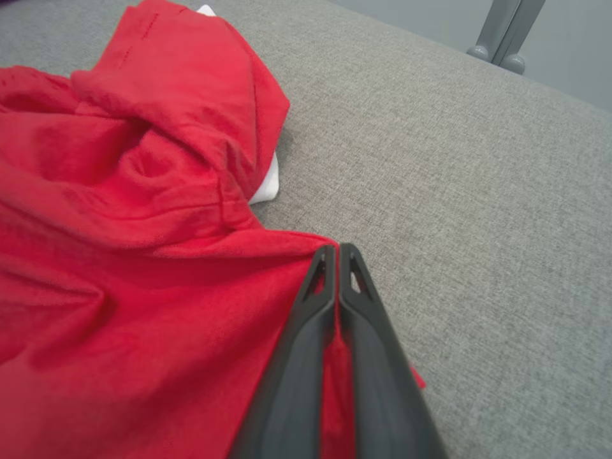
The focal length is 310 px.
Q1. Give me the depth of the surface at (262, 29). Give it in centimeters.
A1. Estimated at 24.2 centimeters.

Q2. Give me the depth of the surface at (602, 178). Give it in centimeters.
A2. 16.8 centimeters from the camera.

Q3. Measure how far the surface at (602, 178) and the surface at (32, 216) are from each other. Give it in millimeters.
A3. Looks like 264 millimeters.

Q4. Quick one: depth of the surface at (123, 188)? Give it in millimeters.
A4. About 109 millimeters from the camera.

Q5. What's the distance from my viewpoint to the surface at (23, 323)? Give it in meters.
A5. Around 0.097 meters.

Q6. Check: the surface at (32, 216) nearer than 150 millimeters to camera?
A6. Yes

